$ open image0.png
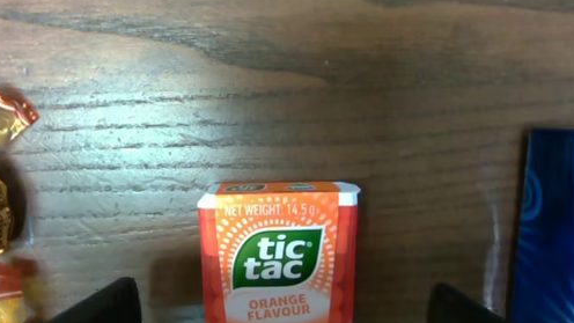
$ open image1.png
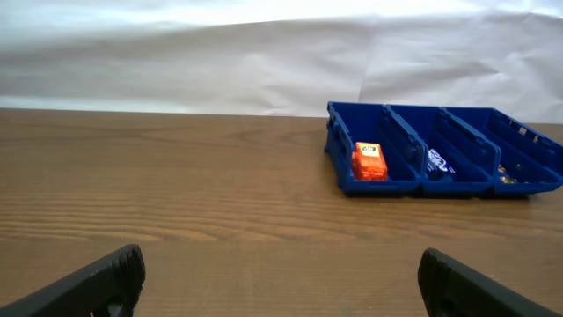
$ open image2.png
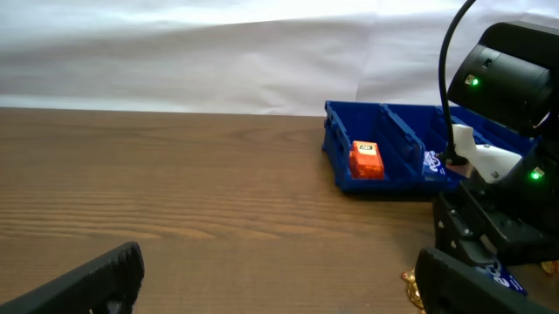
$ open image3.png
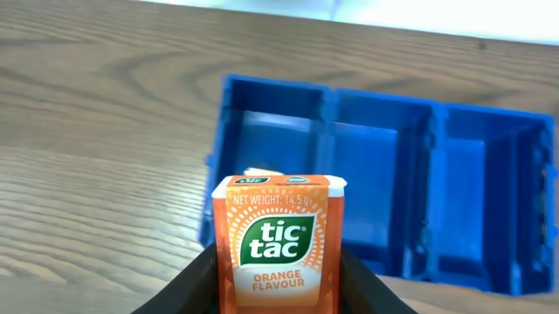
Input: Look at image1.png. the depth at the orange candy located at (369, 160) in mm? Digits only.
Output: 395
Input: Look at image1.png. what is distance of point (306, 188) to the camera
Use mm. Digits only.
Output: 410
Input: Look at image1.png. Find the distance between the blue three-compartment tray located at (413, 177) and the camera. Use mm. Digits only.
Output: 374
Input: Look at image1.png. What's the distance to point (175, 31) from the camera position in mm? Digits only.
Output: 526
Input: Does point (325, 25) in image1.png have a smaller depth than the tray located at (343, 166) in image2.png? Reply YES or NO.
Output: NO.
